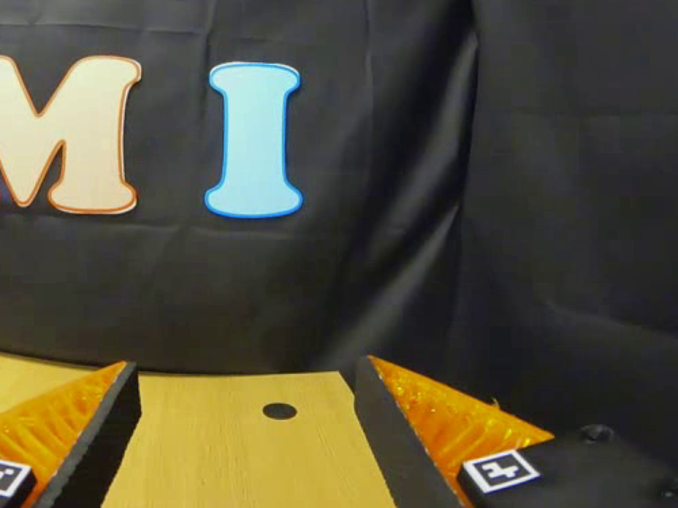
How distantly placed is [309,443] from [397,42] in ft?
2.894

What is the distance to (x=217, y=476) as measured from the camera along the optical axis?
52.6 centimetres

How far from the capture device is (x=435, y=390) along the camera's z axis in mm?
136

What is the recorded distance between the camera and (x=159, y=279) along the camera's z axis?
2.412 ft

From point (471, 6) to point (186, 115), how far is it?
76.2cm

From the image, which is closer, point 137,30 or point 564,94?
point 137,30

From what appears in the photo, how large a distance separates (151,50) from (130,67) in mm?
53

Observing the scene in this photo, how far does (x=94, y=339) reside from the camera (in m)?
0.706

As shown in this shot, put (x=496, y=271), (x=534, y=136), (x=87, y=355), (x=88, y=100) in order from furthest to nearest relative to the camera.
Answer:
1. (x=496, y=271)
2. (x=534, y=136)
3. (x=87, y=355)
4. (x=88, y=100)

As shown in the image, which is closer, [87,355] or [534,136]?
[87,355]

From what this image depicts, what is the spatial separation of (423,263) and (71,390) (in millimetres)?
914

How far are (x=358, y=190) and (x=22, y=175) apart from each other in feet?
2.077

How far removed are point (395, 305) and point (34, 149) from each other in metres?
0.819

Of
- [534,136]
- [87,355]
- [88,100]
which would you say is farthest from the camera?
[534,136]

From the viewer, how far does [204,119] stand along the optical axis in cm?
71.9

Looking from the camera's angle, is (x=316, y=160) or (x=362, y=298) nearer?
(x=316, y=160)

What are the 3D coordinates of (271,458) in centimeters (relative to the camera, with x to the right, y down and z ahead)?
(-8.1, 35.6, 59.0)

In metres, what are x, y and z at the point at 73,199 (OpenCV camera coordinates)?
(-0.454, -0.092, 0.646)

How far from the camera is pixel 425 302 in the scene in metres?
1.011

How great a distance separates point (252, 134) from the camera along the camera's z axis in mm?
754

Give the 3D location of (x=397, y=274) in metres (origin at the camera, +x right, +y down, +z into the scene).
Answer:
(0.134, 0.054, 0.978)

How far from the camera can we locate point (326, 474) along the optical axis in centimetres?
57.1

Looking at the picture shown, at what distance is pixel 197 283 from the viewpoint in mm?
766
